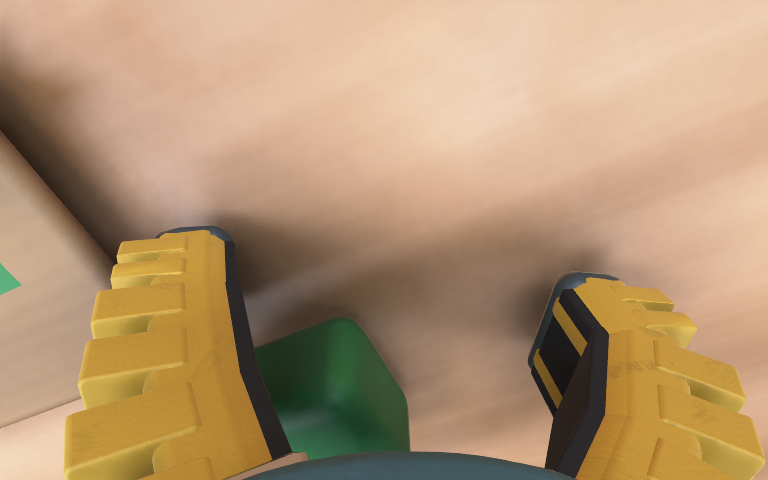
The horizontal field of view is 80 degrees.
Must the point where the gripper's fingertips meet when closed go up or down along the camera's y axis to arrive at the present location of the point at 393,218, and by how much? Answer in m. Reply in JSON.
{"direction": "up", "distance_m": 0.024}

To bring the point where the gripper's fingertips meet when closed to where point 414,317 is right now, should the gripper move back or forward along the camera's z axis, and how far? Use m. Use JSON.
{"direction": "forward", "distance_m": 0.018}

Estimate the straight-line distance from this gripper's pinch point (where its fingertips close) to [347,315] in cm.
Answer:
2.4

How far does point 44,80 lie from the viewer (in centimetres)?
10.3

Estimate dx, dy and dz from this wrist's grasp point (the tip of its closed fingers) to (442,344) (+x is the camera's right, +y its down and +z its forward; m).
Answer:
(0.014, 0.014, 0.023)

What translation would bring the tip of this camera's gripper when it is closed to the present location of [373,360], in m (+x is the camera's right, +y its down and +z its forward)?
(-0.007, 0.015, 0.009)

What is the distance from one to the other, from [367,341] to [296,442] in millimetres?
32

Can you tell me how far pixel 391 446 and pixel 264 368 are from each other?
0.039 metres

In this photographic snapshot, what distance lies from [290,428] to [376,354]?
1.28 inches

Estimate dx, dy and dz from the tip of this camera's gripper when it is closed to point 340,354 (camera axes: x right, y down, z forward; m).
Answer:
(-0.015, 0.010, -0.002)

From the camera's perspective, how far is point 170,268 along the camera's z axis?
9.2 cm

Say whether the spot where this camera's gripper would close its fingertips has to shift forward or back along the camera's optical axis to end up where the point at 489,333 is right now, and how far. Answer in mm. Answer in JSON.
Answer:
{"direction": "forward", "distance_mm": 21}

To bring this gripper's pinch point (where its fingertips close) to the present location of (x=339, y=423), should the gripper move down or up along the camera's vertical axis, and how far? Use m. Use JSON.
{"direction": "down", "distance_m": 0.024}

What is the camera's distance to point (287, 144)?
0.110m

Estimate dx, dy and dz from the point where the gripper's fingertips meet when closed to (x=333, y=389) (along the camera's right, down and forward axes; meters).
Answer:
(-0.016, 0.016, -0.010)

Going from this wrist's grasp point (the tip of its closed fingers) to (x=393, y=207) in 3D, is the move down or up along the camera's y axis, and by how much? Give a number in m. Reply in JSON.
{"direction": "up", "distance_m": 0.027}

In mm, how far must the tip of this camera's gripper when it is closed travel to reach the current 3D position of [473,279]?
26

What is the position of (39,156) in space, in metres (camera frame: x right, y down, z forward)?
(-0.085, -0.021, 0.112)

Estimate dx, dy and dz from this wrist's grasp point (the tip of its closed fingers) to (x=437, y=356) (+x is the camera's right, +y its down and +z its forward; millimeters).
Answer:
(13, 18, 26)

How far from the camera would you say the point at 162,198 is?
0.117m
